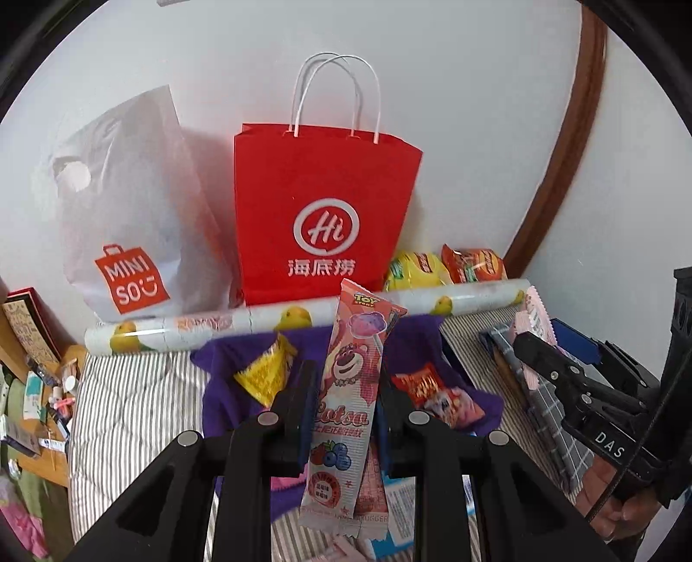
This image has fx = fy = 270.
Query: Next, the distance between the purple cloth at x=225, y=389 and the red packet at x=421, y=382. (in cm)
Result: 24.3 centimeters
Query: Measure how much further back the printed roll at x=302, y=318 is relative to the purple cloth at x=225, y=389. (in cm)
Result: 7.8 centimeters
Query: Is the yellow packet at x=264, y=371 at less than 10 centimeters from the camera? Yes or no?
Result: no
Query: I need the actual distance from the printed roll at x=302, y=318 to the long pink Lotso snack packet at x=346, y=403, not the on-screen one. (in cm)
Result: 26.0 centimeters
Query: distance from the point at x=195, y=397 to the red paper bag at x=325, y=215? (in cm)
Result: 28.1 centimeters
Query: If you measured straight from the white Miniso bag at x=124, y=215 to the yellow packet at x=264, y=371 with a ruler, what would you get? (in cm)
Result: 23.4 centimeters
